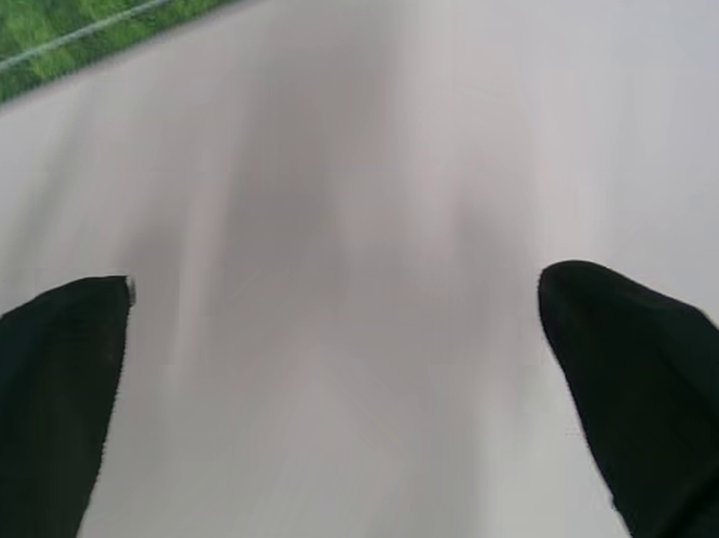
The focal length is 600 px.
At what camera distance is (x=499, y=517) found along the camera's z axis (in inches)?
5.10

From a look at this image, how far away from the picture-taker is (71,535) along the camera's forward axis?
72 millimetres

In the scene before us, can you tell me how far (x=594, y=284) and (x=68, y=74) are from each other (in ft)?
0.492

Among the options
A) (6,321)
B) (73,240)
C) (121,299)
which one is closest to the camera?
(6,321)

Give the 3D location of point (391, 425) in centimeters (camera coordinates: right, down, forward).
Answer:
(0.7, 3.5, 13.6)

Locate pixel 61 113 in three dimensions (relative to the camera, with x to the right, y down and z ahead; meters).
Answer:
(-0.083, -0.043, 0.158)

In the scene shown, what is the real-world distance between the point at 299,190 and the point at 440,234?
0.130ft

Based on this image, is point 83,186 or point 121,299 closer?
point 121,299

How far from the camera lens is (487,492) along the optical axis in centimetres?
13.1

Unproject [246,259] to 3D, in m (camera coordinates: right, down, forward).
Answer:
(-0.029, -0.002, 0.149)

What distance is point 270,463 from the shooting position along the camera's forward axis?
128 mm

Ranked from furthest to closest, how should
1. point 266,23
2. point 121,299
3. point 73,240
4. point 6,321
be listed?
1. point 266,23
2. point 73,240
3. point 121,299
4. point 6,321

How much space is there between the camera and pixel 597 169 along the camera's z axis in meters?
0.173

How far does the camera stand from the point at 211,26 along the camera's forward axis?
18.1 cm

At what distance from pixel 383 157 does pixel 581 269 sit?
82 millimetres

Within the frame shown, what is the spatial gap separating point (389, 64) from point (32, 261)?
0.118 meters

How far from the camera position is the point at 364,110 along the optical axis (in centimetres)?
17.5

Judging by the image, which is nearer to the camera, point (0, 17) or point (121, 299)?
point (121, 299)

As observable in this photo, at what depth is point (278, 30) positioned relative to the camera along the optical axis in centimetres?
18.5

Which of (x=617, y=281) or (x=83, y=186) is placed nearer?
(x=617, y=281)

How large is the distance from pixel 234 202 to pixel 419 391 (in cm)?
6.7

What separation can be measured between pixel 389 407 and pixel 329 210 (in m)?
0.054

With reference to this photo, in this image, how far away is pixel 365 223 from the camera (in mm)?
158
